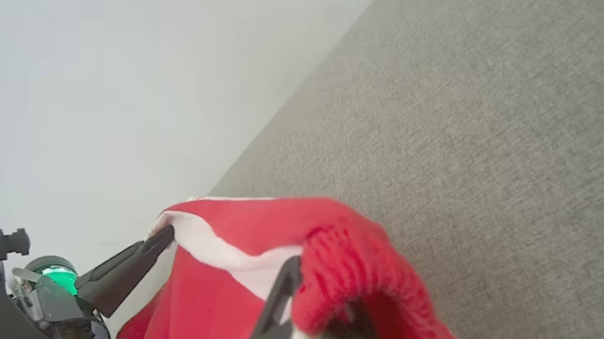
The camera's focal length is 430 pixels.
> What depth would a depth sensor at the camera report for the spot at 23,331? I need it in centimeters. Just the number.
26.2
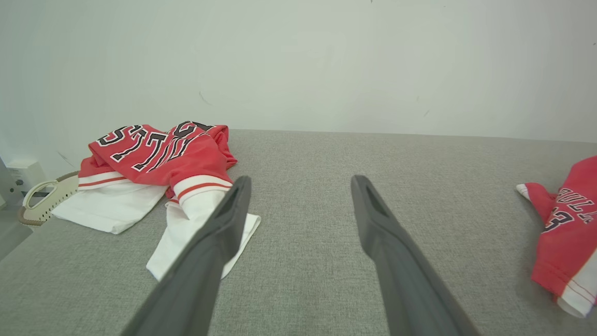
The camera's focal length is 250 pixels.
> What depth would a depth sensor at the camera report for the spot at 235,325? I need it in centimeters. Just the number.
16.4
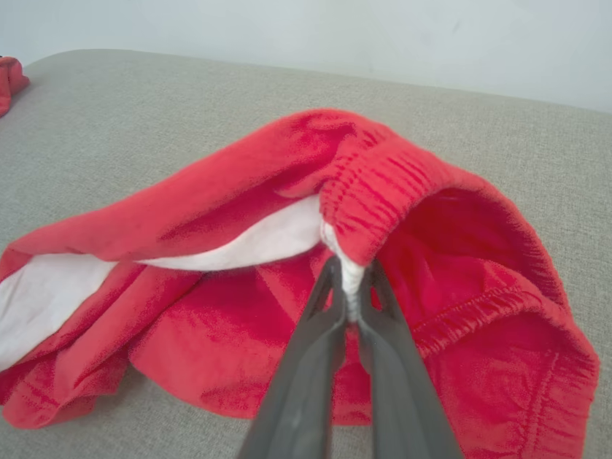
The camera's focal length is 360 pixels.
> What depth would a depth sensor at the camera report for the spot at 604,84? I need it in centimeters. Just the number.
35.9
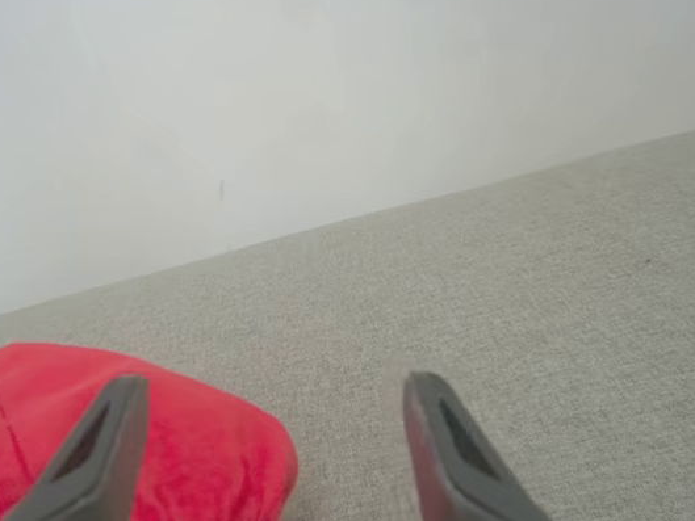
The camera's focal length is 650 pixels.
> What depth would a depth sensor at the camera report for the spot at 526,377? I need it in centimeters. Just the number.
24.2
